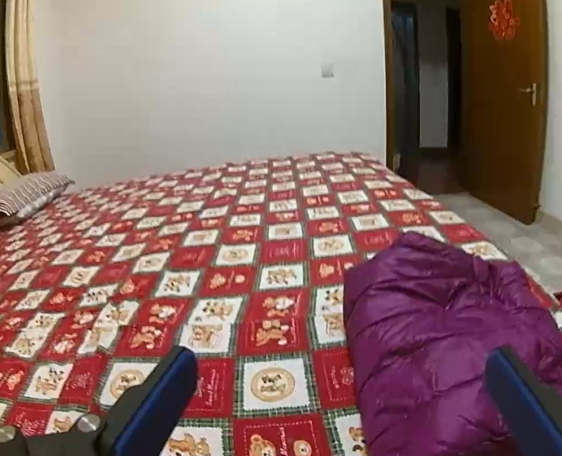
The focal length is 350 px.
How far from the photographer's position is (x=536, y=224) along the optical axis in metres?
1.911

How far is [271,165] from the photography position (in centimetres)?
142.0

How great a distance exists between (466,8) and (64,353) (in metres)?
3.166

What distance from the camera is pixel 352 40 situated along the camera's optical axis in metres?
2.120

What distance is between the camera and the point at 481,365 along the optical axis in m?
0.234

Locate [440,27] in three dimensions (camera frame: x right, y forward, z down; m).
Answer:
(1.760, 3.302, -2.439)

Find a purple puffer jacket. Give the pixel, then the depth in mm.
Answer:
[445,351], 262 mm

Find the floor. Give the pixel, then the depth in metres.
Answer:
[526, 240], 1.737 metres

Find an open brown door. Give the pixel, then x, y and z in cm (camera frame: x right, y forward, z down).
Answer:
(505, 86), at (153.8, 194.0, -106.2)

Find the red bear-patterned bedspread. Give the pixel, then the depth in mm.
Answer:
(214,283), 578 mm

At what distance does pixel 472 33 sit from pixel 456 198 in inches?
55.80

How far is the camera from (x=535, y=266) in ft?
4.808

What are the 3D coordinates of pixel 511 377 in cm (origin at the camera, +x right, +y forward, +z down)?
(6.4, 7.5, 4.2)

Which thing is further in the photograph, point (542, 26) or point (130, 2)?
point (130, 2)

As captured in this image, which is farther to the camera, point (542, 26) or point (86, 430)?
point (542, 26)

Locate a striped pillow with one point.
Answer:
[19, 198]

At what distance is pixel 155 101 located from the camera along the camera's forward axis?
6.971ft

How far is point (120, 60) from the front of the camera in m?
1.983

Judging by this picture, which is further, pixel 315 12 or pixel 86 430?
pixel 315 12

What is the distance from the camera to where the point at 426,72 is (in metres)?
3.517

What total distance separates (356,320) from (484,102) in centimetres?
261.6

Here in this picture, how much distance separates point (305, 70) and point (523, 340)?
225.1 centimetres
